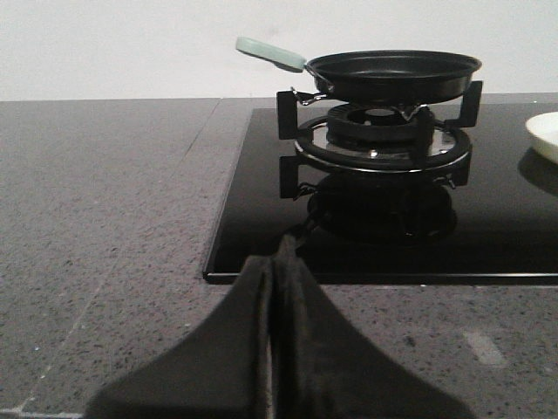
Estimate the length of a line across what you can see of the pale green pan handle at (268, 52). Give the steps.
Actual span ~ 6.3 cm
Edges: (236, 42), (304, 65)
Apparent span = sqrt((304 - 236)**2 + (65 - 42)**2) = 72 px
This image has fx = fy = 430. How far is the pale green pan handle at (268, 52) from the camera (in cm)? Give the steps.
Distance = focal length * actual span / apparent span = 430 * 6.3 / 72 = 37.6 cm
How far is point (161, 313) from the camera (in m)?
0.23
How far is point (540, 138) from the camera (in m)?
0.40
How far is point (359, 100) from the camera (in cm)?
36.2
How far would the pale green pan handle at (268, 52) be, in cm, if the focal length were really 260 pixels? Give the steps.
Distance = focal length * actual span / apparent span = 260 * 6.3 / 72 = 22.8 cm
